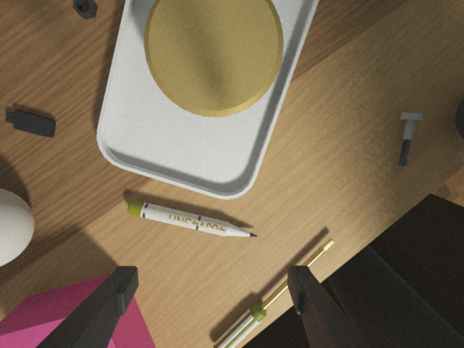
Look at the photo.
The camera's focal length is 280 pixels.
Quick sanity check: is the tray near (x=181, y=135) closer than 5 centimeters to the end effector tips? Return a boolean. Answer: false
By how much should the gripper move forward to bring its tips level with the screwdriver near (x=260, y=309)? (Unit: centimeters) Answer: Estimated 9.5 centimeters.
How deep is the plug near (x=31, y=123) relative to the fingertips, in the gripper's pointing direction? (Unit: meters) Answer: Looks like 0.105 meters.
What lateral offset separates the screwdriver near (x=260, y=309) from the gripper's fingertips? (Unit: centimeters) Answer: Should be 3.4 centimeters to the right.
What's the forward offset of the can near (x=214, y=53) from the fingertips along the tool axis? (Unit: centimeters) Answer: About 7.2 centimeters, forward only.
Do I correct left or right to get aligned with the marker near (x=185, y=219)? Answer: Left, no doubt.
